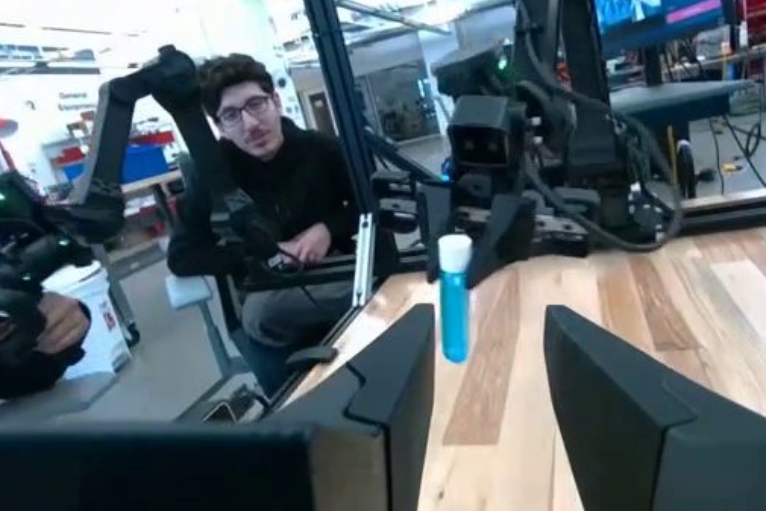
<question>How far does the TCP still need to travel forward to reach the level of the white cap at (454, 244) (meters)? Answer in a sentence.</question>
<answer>The along-axis distance from the fingertips to the white cap at (454, 244) works out to 0.215 m.</answer>
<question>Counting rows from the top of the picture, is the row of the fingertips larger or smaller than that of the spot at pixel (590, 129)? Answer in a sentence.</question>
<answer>The row number is larger for the fingertips.</answer>
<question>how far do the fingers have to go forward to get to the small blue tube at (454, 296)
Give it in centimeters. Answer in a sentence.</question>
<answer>Looking down the gripper's axis, the fingertips are behind the small blue tube at (454, 296) by 21.2 cm.</answer>
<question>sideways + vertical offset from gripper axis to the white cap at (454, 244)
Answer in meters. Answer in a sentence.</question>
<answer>The gripper should go 0.003 m to the left and 0.064 m down.</answer>
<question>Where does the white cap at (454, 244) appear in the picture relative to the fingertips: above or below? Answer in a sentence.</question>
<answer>In the picture, the white cap at (454, 244) is above the fingertips.</answer>
